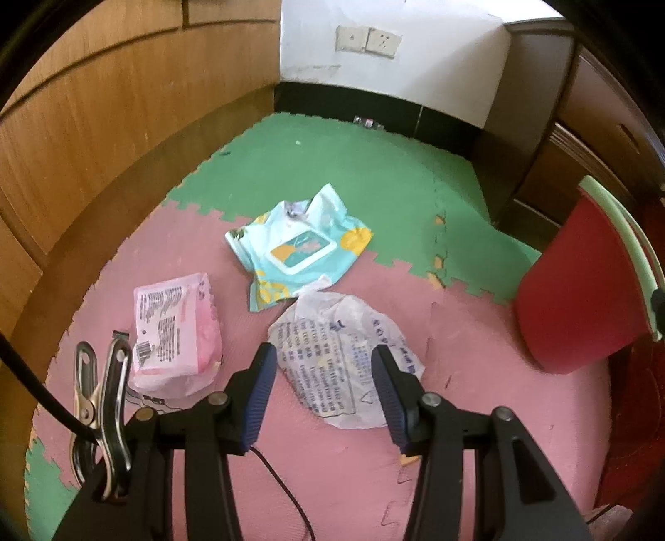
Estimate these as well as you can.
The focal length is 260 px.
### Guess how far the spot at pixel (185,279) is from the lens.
Around 28.4 centimetres.

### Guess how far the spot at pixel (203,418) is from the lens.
Around 6.7 centimetres.

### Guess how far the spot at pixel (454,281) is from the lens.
Around 37.4 centimetres.

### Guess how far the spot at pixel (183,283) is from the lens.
Around 28.2 centimetres.

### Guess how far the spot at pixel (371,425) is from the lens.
Around 23.6 centimetres.

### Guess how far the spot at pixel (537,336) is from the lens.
Around 27.3 centimetres.

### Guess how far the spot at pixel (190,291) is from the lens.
Around 27.3 centimetres.

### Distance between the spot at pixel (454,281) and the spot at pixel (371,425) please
Around 26.1 centimetres.

